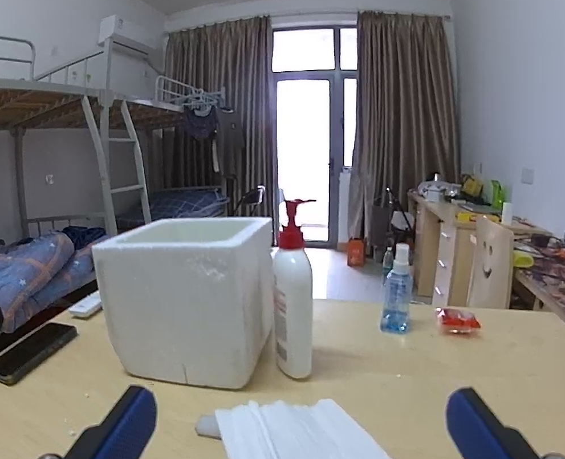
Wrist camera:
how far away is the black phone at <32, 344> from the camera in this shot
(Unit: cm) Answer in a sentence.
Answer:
Measured from the camera, the black phone at <32, 344> is 41.0 cm away.
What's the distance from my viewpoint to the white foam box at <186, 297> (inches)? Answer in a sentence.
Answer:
The camera sees the white foam box at <186, 297> at a depth of 13.1 in.
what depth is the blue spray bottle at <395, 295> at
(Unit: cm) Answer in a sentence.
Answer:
Relative to the camera, the blue spray bottle at <395, 295> sits at a depth of 46.9 cm.
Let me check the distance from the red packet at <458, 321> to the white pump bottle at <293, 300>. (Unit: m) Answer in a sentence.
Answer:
The estimated distance from the white pump bottle at <293, 300> to the red packet at <458, 321> is 0.271 m.
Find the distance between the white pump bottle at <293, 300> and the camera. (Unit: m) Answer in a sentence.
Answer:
Along the camera's viewing axis, the white pump bottle at <293, 300> is 0.352 m out.
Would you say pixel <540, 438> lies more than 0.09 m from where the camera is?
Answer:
Yep.
